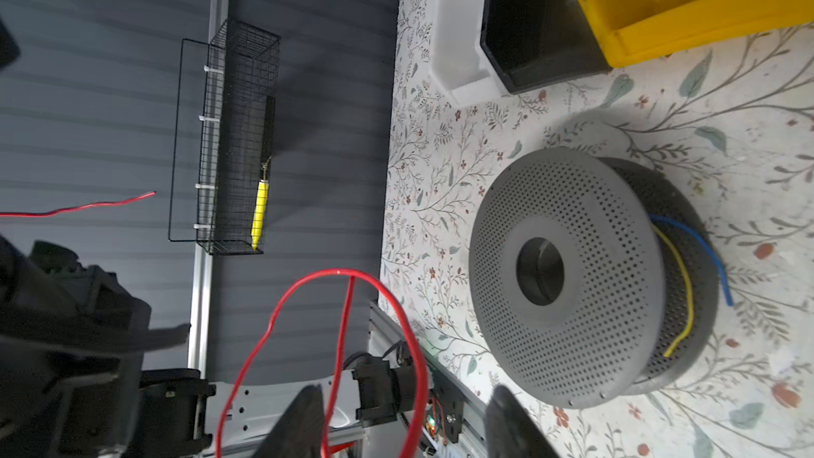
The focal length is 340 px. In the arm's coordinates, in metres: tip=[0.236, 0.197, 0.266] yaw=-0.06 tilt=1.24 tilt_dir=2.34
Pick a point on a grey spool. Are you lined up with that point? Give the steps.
Grey spool: at (570, 206)
Spot straight below the gripper: (801, 344)
Offset right in the image: about -0.090 m
Offset up in the image: about 0.089 m
Image right, in the arm's axes = (cos(yaw), sin(yaw)) = (cos(-0.06), sin(-0.06)) = (0.998, -0.060)
Image up, in the arm's axes = (-sin(yaw), cos(yaw)) = (0.060, 0.998)
Move = offset right * image right + offset up * image up = -0.090 * (0.998, -0.060) + 0.089 * (0.060, 0.998) = (-0.084, 0.094) m
Goal = tip + move = (0.236, 0.197) + (-0.084, 0.094) = (0.152, 0.291) m
Length of the move = sqrt((-0.084)^2 + 0.094^2) = 0.126 m
Lined up (within 0.02 m)? 0.126 >= 0.02, so no
